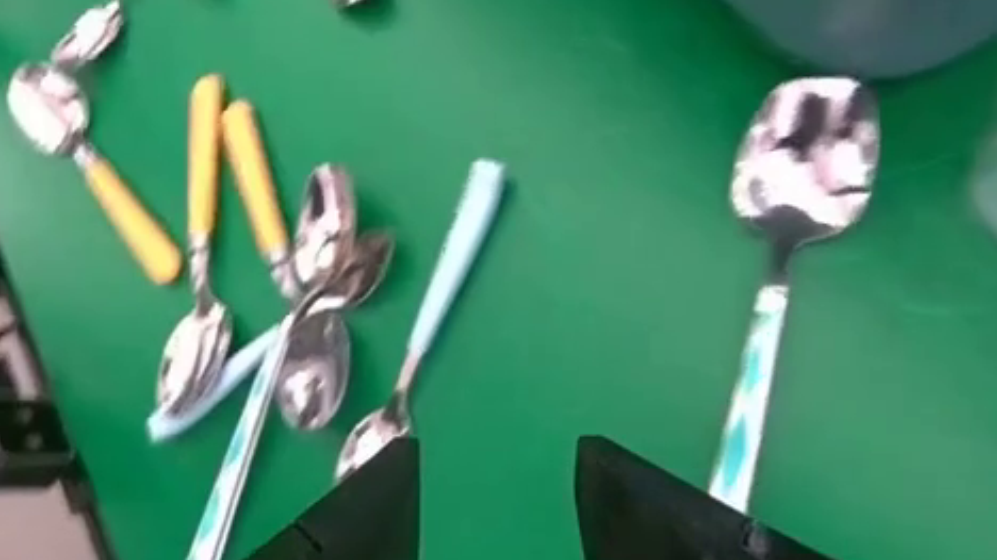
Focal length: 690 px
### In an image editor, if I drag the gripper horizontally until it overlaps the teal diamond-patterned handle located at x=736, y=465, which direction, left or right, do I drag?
right

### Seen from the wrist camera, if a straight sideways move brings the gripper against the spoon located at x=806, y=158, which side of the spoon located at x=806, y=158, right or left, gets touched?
left

